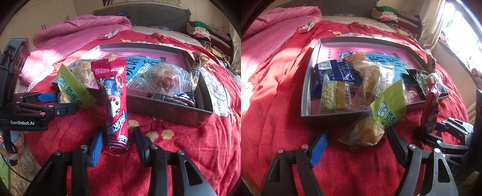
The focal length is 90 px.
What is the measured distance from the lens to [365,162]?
98 mm

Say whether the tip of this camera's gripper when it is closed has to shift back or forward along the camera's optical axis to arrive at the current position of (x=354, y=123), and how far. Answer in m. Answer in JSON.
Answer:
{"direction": "back", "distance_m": 0.029}

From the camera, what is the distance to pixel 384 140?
4.55 inches

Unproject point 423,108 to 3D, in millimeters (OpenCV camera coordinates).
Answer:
(128, 11, 157)

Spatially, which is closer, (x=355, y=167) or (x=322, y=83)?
(x=355, y=167)

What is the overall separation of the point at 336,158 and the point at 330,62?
14.3 cm

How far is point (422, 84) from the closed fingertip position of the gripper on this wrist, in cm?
13.5

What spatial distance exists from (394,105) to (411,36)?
6.160 ft

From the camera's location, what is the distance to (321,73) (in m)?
0.12

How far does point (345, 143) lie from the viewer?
105 mm

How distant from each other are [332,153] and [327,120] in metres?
0.04

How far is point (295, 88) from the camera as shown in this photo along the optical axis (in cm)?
12.5

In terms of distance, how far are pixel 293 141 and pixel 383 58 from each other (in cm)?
25.5

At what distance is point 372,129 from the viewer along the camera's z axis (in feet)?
0.30

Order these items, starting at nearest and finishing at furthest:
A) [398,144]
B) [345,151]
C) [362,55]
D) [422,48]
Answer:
[398,144], [345,151], [362,55], [422,48]

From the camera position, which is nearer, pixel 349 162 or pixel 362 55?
pixel 349 162

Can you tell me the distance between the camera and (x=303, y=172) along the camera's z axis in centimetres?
4.2

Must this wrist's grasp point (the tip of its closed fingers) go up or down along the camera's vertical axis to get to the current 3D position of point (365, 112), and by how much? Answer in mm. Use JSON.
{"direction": "up", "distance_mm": 25}

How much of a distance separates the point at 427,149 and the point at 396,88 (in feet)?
0.42

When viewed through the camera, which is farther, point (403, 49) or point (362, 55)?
point (403, 49)

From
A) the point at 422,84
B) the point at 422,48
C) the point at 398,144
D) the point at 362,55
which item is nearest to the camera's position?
the point at 398,144

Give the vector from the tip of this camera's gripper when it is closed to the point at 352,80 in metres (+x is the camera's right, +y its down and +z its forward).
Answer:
(-0.009, -0.069, 0.005)

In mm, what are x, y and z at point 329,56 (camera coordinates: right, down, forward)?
(-71, -107, 189)

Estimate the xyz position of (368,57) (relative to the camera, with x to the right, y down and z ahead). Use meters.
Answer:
(0.021, -0.113, 0.210)

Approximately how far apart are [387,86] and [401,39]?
571 millimetres

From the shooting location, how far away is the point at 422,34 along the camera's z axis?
106.9 centimetres

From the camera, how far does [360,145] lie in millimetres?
104
